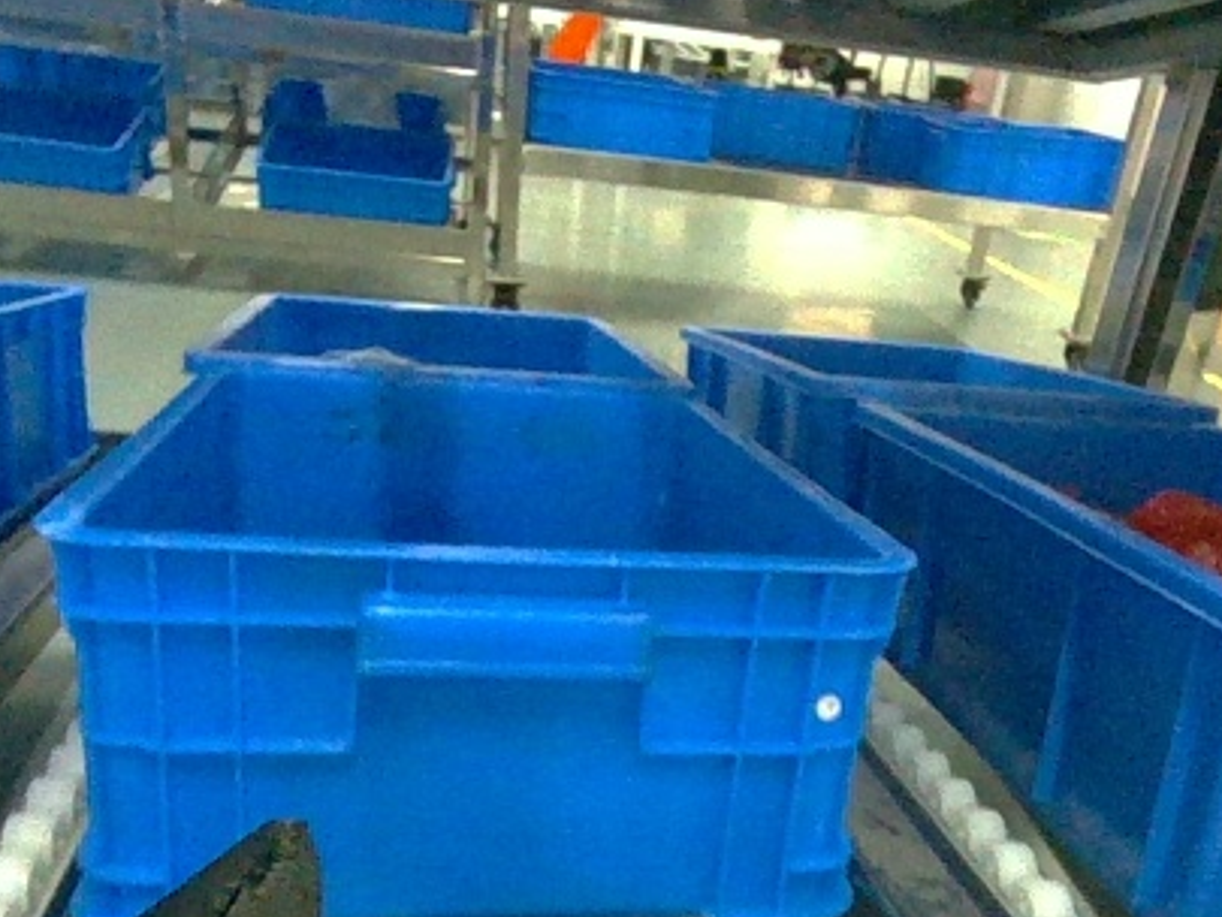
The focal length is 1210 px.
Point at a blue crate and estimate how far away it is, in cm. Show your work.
Position in the image: (529, 634)
Edges: (78, 652), (881, 641)
Apparent span = sqrt((881 - 78)^2 + (652 - 641)^2) = 803 px
Real span ≈ 29.3 cm
Depth = focal length * real span / apparent span = 1210 * 29.3 / 803 = 44.2 cm
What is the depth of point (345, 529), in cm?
84.1
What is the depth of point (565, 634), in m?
0.429
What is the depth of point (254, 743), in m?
0.439
